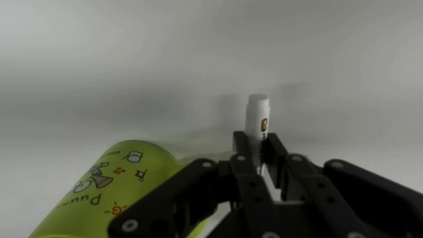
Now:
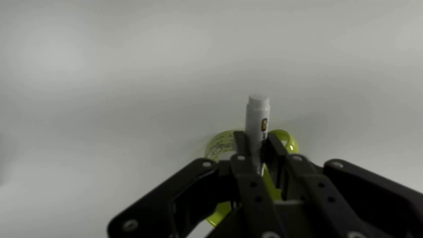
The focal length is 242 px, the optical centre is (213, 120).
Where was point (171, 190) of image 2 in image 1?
on the gripper
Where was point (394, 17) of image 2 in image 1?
out of view
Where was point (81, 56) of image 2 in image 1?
out of view
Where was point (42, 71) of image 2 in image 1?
out of view
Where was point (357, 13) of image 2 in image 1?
[392, 11]
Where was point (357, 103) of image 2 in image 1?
[334, 154]
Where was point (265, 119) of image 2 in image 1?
moved
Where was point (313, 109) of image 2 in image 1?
hidden
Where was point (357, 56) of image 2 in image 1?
[361, 87]
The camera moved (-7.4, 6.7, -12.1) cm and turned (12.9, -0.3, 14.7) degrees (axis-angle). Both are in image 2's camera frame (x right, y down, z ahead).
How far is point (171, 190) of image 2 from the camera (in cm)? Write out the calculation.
Same point in image 1: it moves with the camera, so can't triangulate
Depth ≈ 10.1 cm
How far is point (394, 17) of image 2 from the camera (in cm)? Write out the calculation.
Same point in image 1: out of view, so can't triangulate
Depth ≈ 28.2 cm
